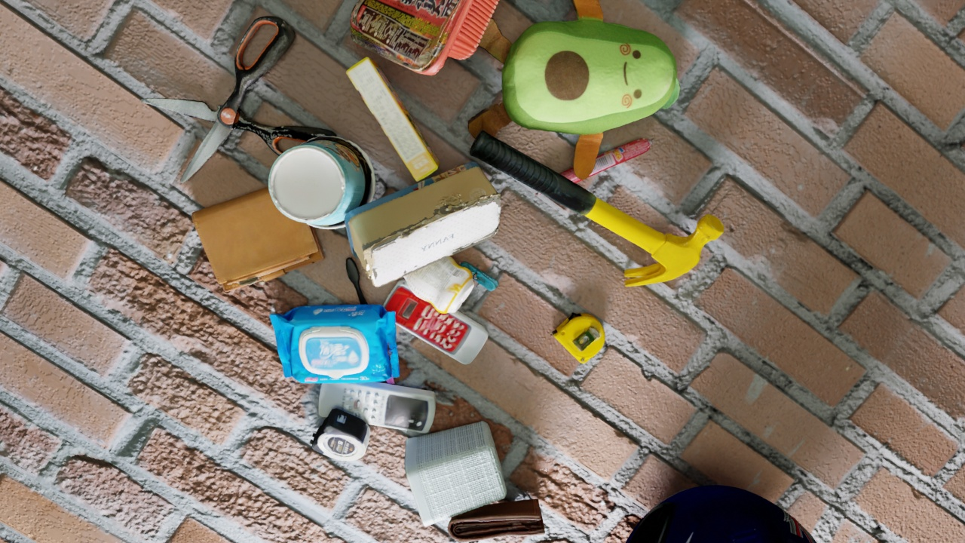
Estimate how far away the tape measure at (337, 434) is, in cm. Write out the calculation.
Edges: (319, 427), (367, 447)
Physical size across the view ≈ 6.7 cm
Size in pixels = √((367 − 319)² + (447 − 427)²) = 52 px
Focal length ≈ 690 px
Distance = focal length × physical size / size in pixels = 690 × 6.7 / 52 = 88.9 cm
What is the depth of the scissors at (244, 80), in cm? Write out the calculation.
Edges: (143, 100), (295, 38)
Physical size across the view ≈ 19.1 cm
Size in pixels = √((295 − 143)² + (100 − 38)²) = 164 px
Distance = focal length × physical size / size in pixels = 690 × 19.1 / 164 = 80.4 cm
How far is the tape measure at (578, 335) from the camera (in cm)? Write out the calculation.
Edges: (566, 318), (598, 352)
Physical size across the view ≈ 6.0 cm
Size in pixels = √((598 − 566)² + (352 − 318)²) = 47 px
Distance = focal length × physical size / size in pixels = 690 × 6.0 / 47 = 88.1 cm
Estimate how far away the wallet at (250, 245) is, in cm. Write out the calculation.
Edges: (213, 271), (313, 231)
Physical size across the view ≈ 13.1 cm
Size in pixels = √((313 − 213)² + (271 − 231)²) = 108 px
Distance = focal length × physical size / size in pixels = 690 × 13.1 / 108 = 83.7 cm
